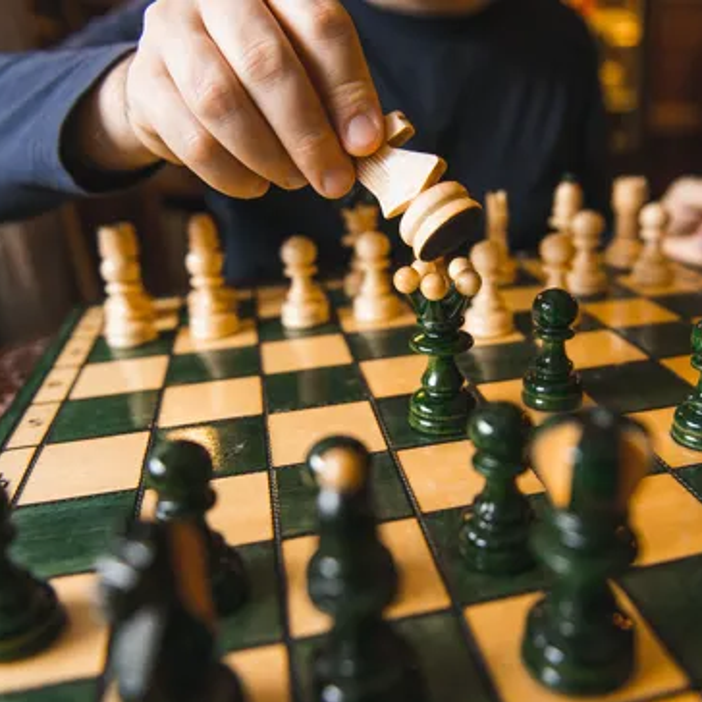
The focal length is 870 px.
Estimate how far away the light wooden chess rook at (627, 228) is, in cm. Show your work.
Endpoints: (631, 175), (622, 269)
Real size ≈ 6.8 cm
Size in pixels = √((631 − 622)² + (269 − 175)²) = 94 px
Depth = focal length × real size ÷ size in pixels = 870 × 6.8 ÷ 94 = 62.9 cm
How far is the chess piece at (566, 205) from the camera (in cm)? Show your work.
Endpoints: (572, 178), (562, 233)
Real size ≈ 3.8 cm
Size in pixels = √((572 − 562)² + (233 − 178)²) = 56 px
Depth = focal length × real size ÷ size in pixels = 870 × 3.8 ÷ 56 = 59.0 cm
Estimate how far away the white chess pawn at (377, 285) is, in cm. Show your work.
Endpoints: (362, 233), (381, 326)
Real size ≈ 5.7 cm
Size in pixels = √((381 − 362)² + (326 − 233)²) = 95 px
Depth = focal length × real size ÷ size in pixels = 870 × 5.7 ÷ 95 = 52.2 cm
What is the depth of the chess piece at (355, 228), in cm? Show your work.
Endpoints: (352, 206), (353, 297)
Real size ≈ 6.2 cm
Size in pixels = √((353 − 352)² + (297 − 206)²) = 91 px
Depth = focal length × real size ÷ size in pixels = 870 × 6.2 ÷ 91 = 59.3 cm
